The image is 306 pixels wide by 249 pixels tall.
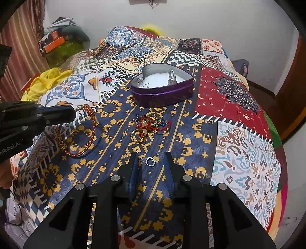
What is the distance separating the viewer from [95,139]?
0.148 m

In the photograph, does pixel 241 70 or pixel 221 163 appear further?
pixel 241 70

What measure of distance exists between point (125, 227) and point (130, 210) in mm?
17

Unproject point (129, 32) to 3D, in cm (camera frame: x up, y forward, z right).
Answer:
(51.6, 49.3, -11.2)

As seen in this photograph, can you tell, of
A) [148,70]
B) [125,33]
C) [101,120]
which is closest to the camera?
[101,120]

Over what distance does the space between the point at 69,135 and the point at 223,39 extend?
1.570 metres

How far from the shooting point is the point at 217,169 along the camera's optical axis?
103 millimetres

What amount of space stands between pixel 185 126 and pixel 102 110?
132mm

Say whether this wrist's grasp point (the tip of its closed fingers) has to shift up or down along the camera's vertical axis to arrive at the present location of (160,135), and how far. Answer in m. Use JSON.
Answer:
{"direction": "up", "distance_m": 0.026}

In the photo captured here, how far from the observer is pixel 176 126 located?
0.150m

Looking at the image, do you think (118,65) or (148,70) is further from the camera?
(118,65)

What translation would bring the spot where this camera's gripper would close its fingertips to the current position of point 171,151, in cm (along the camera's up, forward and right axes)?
(0.9, 0.0, 2.4)

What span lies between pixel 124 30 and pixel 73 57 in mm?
741

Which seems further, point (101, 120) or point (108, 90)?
point (108, 90)

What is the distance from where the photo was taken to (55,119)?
3.99 inches

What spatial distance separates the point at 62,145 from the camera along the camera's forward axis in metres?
0.126

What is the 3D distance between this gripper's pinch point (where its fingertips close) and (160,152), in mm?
14

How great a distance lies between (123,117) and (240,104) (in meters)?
0.201

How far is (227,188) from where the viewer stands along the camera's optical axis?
0.060m

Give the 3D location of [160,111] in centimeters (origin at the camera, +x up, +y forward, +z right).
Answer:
(2.2, 17.1, 1.6)

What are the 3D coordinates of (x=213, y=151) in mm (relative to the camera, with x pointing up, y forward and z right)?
(-27, 117, 72)

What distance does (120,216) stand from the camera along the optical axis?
0.081 meters

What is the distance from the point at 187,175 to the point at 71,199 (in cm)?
8.1

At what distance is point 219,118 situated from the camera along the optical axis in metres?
0.144

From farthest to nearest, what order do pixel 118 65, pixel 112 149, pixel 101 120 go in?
pixel 118 65 → pixel 101 120 → pixel 112 149

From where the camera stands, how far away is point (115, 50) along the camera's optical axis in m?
0.456

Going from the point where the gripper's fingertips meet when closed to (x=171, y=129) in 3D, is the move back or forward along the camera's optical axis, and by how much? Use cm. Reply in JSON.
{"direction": "forward", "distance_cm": 1.9}
